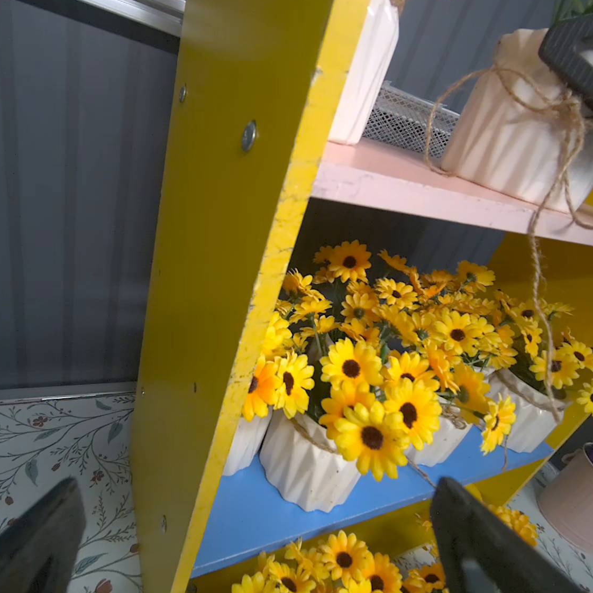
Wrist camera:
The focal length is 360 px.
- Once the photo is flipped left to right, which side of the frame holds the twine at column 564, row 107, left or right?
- left
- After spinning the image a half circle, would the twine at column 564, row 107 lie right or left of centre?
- left
